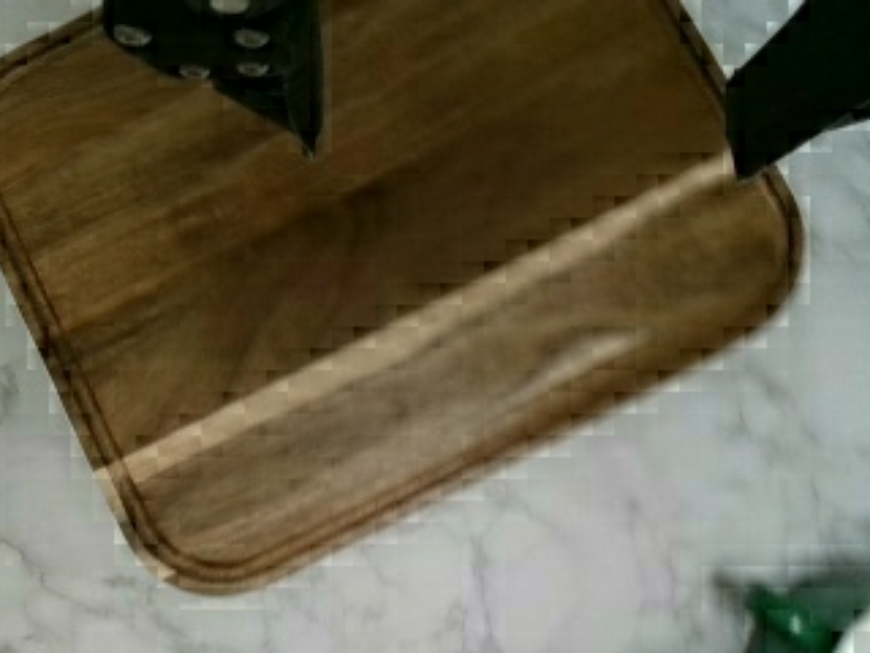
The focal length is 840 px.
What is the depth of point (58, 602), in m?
0.443
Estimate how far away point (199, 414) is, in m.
0.442
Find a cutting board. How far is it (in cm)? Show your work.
Pixel: (341, 322)
Endpoints: (47, 364), (699, 38)
Apparent span = √((699 − 47)² + (364 − 38)²) = 729 px
Actual span ≈ 39.8 cm
Distance from the camera = focal length × actual span / apparent span = 840 × 39.8 / 729 = 45.9 cm
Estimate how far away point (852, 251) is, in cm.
46.5
